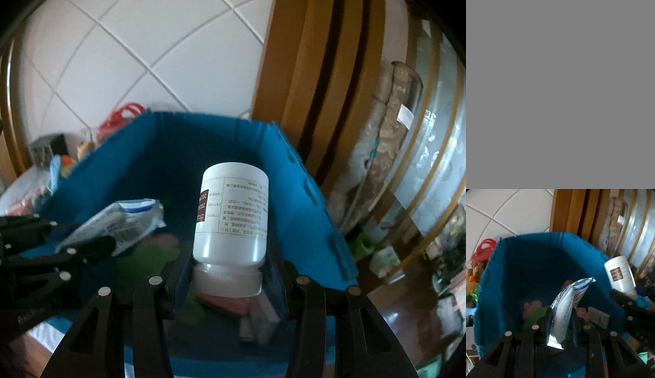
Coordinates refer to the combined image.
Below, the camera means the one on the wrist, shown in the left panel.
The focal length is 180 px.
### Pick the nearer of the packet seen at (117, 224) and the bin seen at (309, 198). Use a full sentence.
Of the packet seen at (117, 224) and the bin seen at (309, 198), the one in front from the camera's view is the packet.

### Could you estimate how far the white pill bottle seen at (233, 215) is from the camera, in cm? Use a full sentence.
The camera sees the white pill bottle seen at (233, 215) at a depth of 9.4 cm.

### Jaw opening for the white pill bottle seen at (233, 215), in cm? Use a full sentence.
The span of the white pill bottle seen at (233, 215) from edge to edge is 4.1 cm.

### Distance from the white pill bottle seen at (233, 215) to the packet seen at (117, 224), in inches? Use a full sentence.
Measured in 3D, the distance from the packet seen at (117, 224) to the white pill bottle seen at (233, 215) is 3.9 in.

